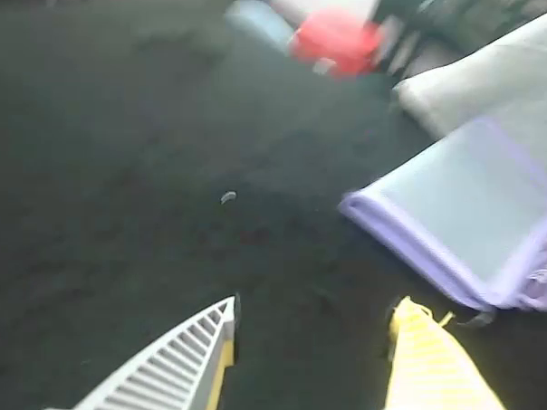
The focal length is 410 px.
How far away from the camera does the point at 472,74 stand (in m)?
0.386

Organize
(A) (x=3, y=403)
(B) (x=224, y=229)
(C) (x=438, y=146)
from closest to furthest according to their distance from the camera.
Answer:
(A) (x=3, y=403), (B) (x=224, y=229), (C) (x=438, y=146)

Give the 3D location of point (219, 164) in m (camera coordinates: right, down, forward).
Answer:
(-0.040, -0.030, 0.304)

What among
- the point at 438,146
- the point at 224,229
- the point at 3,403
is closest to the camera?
the point at 3,403

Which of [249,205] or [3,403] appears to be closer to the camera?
[3,403]

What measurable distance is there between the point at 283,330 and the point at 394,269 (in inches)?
3.86

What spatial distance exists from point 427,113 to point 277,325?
0.907 feet

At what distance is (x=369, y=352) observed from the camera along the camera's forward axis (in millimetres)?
249

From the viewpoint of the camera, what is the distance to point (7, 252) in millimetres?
218

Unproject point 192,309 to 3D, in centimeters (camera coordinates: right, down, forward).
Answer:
(-4.6, 5.8, 23.1)

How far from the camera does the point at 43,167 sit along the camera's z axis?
0.255 metres

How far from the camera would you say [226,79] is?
0.365m

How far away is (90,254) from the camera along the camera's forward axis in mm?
231

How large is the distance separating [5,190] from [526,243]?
372 millimetres

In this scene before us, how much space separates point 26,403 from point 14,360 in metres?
0.021

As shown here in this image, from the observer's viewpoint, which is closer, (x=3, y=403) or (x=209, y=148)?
(x=3, y=403)

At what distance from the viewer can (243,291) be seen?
0.810 ft

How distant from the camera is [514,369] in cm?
27.2

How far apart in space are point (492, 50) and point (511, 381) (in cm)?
28.0

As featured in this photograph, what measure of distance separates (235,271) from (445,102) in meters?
0.278

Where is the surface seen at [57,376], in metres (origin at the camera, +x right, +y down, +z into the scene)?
(-0.101, 0.080, 0.191)

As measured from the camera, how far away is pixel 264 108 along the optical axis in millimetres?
358

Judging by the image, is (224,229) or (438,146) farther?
(438,146)
